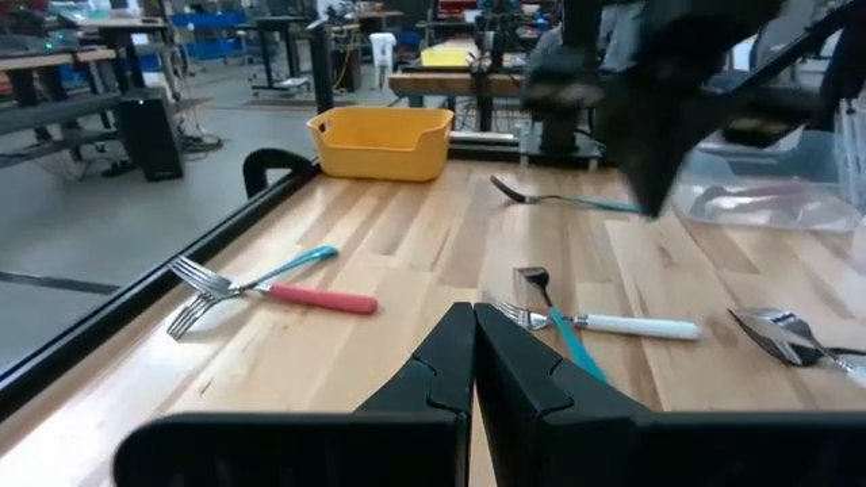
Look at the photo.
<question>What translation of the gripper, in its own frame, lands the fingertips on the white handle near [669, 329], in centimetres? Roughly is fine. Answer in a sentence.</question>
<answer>The TCP reaches the white handle near [669, 329] after a tool-frame translation of 17 centimetres to the right, 12 centimetres down and 20 centimetres forward.</answer>
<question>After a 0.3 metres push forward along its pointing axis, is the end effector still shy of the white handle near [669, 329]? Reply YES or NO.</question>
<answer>NO</answer>
